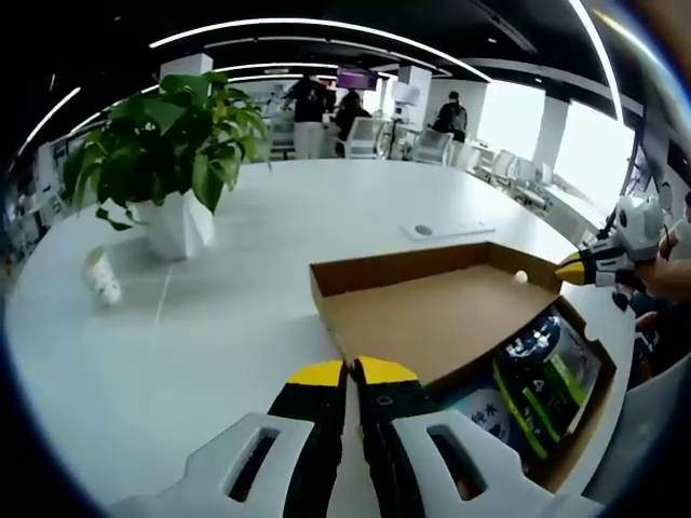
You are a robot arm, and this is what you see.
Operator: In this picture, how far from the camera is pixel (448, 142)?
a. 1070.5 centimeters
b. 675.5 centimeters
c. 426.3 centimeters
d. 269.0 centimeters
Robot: d. 269.0 centimeters
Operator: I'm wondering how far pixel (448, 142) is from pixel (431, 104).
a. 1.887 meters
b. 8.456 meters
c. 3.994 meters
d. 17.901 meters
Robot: c. 3.994 meters
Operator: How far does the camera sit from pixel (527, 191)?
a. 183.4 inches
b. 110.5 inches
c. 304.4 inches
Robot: b. 110.5 inches
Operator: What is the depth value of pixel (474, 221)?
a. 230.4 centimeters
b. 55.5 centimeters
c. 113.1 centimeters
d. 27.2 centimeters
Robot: b. 55.5 centimeters
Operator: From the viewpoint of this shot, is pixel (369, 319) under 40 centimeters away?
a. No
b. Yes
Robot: b. Yes
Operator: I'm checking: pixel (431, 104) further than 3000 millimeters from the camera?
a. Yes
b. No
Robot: a. Yes
